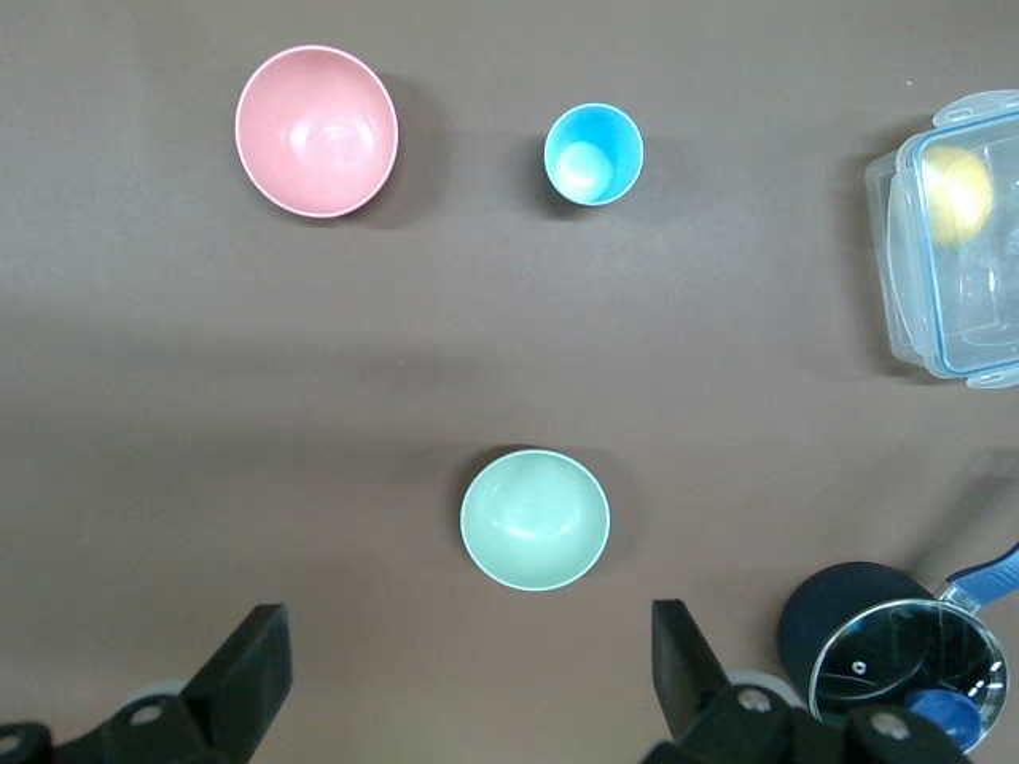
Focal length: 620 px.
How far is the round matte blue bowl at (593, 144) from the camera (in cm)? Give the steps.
Real size ≈ 8.3 cm
Edge pixels: (593, 104), (593, 204)
Size in pixels = 204 - 104 = 100 px
Depth = focal length × real size / size in pixels = 620 × 8.3 / 100 = 51.5 cm
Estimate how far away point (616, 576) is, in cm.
62.1
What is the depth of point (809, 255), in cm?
55.8
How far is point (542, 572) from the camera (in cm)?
59.5
